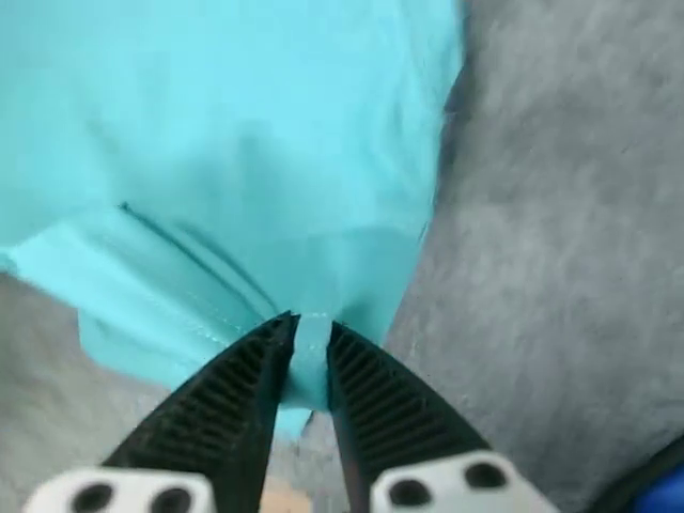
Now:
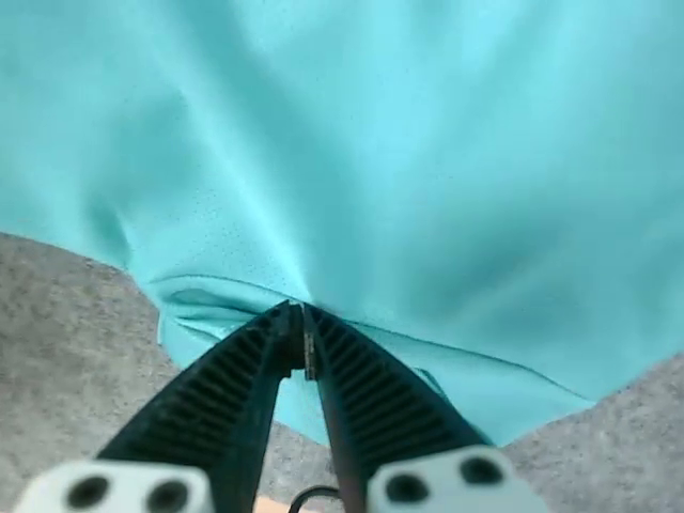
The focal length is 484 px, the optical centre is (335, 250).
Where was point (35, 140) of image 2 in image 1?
out of view
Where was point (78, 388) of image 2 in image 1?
[39, 387]
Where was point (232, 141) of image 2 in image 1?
[90, 188]
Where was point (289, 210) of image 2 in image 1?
[134, 222]
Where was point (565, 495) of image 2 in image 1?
hidden
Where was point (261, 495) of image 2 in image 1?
hidden
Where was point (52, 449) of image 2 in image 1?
[31, 445]
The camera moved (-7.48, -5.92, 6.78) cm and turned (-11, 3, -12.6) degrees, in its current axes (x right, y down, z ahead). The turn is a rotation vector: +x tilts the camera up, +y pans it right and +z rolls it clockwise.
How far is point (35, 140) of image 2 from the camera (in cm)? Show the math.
Match in image 1: out of view, so can't triangulate
Depth by eye ≈ 12.0 cm
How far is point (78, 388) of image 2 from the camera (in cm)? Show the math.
Match in image 1: (39, 387)
Lens distortion: small
Without the rotation = (39, 387) rotated by (11, -3, 12.6) degrees = (-3, 224)
Shift in y = 224 − 388 = -164 px
Pixels from centre = 224 − 250 = -26 px
Depth = (focal length × move down − pixels from centre × move ahead) / shift = (484 × (-5.92) − (-26) × 6.78) / (-164) = (-2865.28 − (-176.28)) / (-164) = -2689 / (-164) = 16.4 cm
